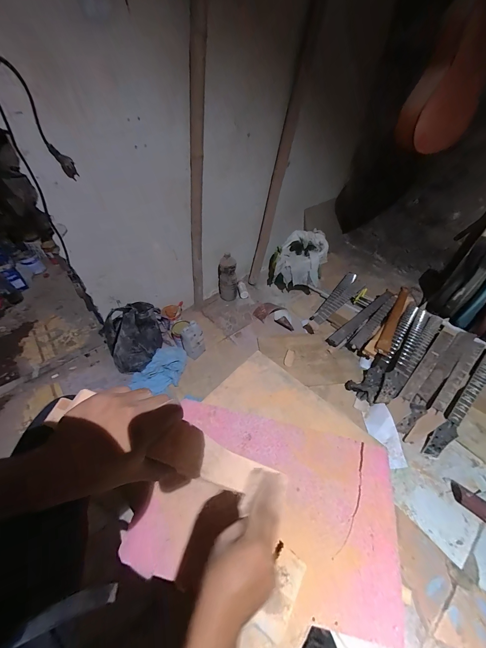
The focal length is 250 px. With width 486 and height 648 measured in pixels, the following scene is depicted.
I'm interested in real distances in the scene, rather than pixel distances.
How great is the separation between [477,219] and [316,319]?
3.415 feet

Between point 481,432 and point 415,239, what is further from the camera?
point 415,239

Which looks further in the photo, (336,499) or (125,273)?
(125,273)

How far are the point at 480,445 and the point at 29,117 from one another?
1882 millimetres

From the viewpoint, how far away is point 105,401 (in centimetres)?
27.2

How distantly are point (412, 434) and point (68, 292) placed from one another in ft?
6.328

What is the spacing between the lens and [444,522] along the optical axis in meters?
0.837

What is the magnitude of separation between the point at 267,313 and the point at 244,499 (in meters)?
1.164

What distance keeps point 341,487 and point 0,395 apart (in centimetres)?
141.1

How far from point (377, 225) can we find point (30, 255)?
2.416 metres

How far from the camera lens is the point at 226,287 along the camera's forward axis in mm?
1535

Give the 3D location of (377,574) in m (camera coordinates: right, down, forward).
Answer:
(0.258, 0.479, 0.484)

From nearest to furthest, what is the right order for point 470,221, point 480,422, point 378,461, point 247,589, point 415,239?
point 247,589, point 378,461, point 480,422, point 470,221, point 415,239

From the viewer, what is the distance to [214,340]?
1.397 meters

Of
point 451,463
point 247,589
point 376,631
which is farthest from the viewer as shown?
point 451,463

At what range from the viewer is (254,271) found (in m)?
1.705

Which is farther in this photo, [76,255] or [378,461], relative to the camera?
[76,255]

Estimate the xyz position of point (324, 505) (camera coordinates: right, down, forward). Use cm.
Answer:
(17.6, 39.2, 54.6)

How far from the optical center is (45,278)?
1.702 m

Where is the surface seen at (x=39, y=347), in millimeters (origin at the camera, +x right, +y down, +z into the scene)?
(-1078, 126, 1337)

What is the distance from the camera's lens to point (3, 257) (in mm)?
1687

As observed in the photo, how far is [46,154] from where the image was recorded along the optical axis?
30.56 inches

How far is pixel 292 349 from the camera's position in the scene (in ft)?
4.347
